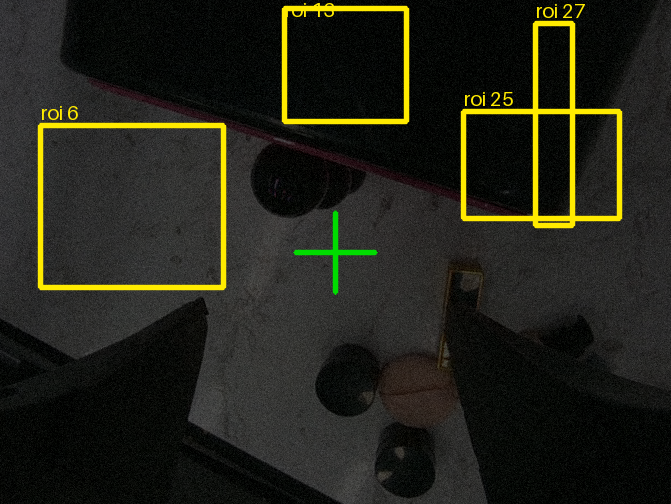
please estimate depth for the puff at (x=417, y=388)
approximately 32 cm
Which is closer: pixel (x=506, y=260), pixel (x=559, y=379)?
pixel (x=559, y=379)
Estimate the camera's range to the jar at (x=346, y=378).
approximately 31 cm
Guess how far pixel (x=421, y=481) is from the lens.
approximately 32 cm
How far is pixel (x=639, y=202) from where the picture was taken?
approximately 28 cm
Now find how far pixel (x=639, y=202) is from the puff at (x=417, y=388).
approximately 20 cm
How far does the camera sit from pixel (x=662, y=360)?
approximately 30 cm
